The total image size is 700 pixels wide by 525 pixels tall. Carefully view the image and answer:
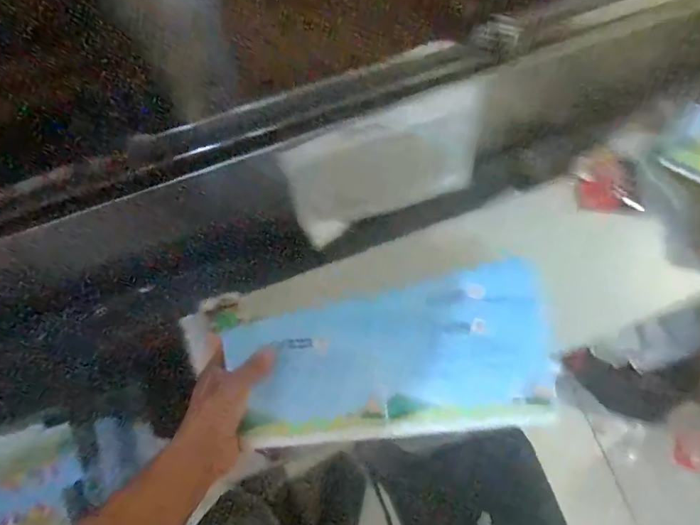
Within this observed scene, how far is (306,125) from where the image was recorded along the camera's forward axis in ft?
2.069

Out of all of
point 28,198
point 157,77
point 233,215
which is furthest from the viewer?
point 157,77

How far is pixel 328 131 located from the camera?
650 mm

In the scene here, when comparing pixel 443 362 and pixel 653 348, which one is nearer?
pixel 443 362

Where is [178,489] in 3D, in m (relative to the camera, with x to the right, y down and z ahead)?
(-0.154, 0.204, 0.401)

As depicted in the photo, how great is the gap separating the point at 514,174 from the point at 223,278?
0.522 m

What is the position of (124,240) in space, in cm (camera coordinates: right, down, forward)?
(-28.5, -2.7, 57.2)

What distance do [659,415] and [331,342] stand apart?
1.073 meters

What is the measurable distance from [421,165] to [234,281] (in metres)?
0.342

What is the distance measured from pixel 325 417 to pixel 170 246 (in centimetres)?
33.0

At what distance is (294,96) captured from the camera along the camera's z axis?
1.980 feet

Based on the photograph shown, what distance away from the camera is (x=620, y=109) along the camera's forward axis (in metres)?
0.751

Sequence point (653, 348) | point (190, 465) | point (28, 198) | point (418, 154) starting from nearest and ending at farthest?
point (190, 465), point (28, 198), point (418, 154), point (653, 348)

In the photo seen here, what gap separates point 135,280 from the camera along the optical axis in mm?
596

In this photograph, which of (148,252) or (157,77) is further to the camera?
(157,77)

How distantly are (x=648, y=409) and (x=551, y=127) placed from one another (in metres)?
0.795

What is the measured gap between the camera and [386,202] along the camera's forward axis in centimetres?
75.3

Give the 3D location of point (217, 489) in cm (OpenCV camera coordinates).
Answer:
(-12.8, 21.8, 42.7)

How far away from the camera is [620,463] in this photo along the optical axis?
3.940 feet

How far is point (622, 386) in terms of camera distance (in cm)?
116.1

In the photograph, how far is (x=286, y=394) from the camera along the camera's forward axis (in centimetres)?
43.5

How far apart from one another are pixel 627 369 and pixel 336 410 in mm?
1011

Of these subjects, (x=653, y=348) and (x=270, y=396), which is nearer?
(x=270, y=396)
